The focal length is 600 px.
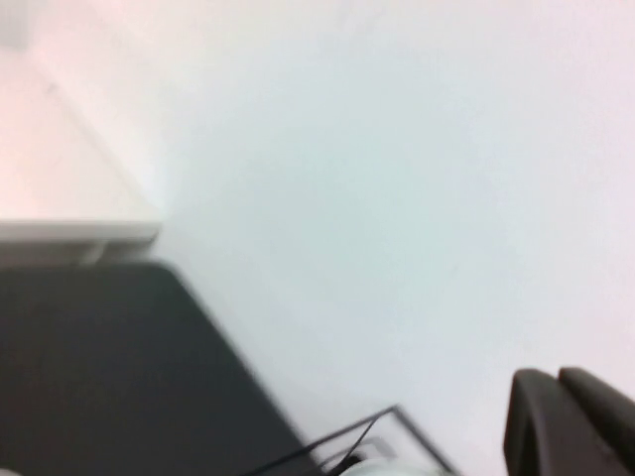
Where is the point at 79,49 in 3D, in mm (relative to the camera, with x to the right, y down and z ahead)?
(-403, -347, 1039)

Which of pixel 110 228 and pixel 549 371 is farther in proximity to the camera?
pixel 110 228

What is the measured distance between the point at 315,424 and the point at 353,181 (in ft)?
1.075

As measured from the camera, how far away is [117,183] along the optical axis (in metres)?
0.971

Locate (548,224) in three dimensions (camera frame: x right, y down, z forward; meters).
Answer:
(0.236, -0.027, 0.614)

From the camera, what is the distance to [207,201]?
2.944ft

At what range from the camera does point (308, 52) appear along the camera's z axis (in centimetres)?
76.3

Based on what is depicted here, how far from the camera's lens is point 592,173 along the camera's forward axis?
58.2 centimetres

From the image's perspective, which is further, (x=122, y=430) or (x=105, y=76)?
(x=105, y=76)

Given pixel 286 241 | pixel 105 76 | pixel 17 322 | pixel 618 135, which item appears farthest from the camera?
pixel 105 76

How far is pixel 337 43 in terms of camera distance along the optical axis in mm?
736

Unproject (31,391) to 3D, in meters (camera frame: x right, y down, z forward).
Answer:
(-0.288, 0.142, 0.616)

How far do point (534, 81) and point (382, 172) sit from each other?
7.62 inches

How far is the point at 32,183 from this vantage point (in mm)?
864

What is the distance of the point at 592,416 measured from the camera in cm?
9.6

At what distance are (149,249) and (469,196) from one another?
544mm

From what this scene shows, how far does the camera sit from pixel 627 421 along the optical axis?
9.4cm

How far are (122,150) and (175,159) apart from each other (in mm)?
127

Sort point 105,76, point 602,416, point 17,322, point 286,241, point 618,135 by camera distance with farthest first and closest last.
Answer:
point 105,76 → point 286,241 → point 17,322 → point 618,135 → point 602,416

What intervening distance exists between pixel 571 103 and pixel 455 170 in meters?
0.132

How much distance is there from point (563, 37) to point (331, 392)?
49.7 cm

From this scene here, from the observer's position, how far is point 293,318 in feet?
2.717

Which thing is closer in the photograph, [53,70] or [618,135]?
[618,135]
